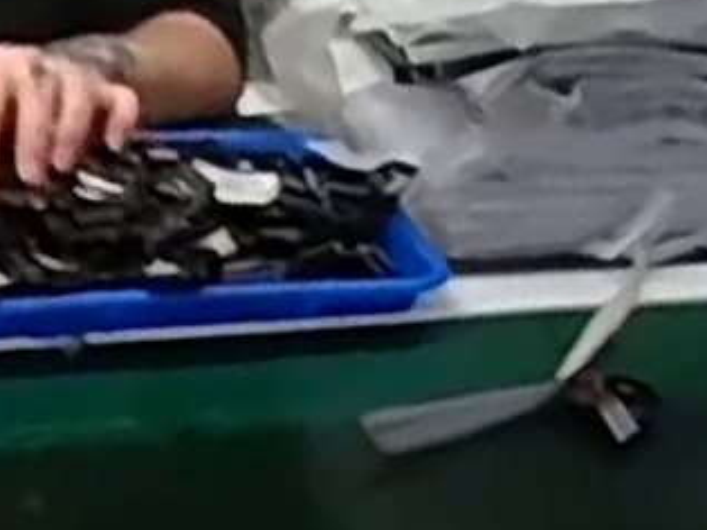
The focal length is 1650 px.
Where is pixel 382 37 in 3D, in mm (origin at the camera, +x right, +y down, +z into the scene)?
(16, -125, 905)

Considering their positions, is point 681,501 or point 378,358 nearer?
point 378,358

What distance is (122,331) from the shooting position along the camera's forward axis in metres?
0.792

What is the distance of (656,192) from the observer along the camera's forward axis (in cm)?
87.2

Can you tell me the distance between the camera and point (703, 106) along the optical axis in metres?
0.859

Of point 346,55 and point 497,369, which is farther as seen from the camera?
point 346,55

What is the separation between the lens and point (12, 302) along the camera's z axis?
776 millimetres

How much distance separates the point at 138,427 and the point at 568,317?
22.1 centimetres

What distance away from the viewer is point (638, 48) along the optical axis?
0.856m

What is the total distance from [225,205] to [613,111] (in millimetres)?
210

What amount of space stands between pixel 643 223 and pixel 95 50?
33.6cm

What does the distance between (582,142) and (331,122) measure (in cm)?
20.0

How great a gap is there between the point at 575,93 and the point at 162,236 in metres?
0.228

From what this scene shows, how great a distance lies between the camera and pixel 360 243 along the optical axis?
0.830 m

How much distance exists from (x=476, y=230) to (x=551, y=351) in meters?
0.087

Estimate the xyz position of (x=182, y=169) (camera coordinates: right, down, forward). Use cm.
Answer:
(-9.2, -5.2, 90.3)

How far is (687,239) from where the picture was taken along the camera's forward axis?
2.894ft

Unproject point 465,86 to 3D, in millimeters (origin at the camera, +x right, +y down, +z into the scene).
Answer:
(59, -94, 863)

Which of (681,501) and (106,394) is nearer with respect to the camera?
(106,394)

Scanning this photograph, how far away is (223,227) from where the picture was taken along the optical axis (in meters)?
0.826

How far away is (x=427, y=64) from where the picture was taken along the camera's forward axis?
2.898ft
